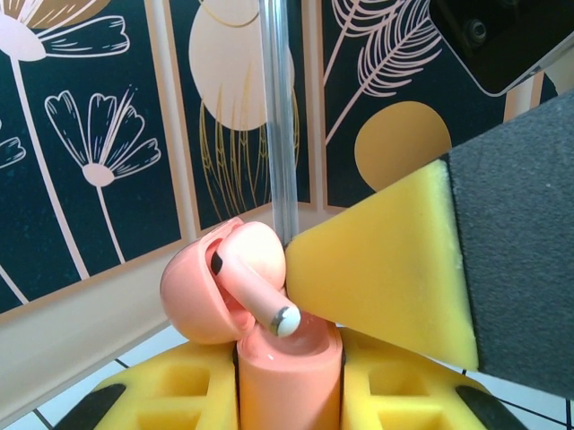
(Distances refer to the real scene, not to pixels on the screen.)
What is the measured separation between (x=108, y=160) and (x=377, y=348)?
49.7 centimetres

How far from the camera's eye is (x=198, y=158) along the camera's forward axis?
0.611 metres

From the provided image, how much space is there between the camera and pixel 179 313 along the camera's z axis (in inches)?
2.56

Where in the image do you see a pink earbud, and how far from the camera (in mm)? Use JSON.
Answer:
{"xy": [252, 287], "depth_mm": 64}

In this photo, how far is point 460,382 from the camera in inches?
2.49

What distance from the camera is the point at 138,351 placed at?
0.499 m

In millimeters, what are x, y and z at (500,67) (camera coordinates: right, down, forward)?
(69, -48, 113)

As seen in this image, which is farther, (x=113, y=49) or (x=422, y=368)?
(x=113, y=49)

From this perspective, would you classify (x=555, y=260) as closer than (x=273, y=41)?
Yes

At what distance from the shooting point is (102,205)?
487 mm

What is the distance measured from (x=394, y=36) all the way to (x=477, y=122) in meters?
0.197

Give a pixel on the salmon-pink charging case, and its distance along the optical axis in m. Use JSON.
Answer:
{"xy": [289, 377], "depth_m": 0.062}

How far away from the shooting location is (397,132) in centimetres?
62.8

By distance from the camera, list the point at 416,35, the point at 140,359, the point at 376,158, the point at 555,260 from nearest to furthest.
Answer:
the point at 555,260 → the point at 140,359 → the point at 416,35 → the point at 376,158

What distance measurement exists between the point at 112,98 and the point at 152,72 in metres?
0.078

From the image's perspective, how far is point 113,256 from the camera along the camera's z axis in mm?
509

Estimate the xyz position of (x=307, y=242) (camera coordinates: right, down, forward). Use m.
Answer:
(0.005, 0.005, 0.076)

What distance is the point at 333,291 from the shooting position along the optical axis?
71 millimetres

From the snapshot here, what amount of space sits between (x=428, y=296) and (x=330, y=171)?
68.5 cm
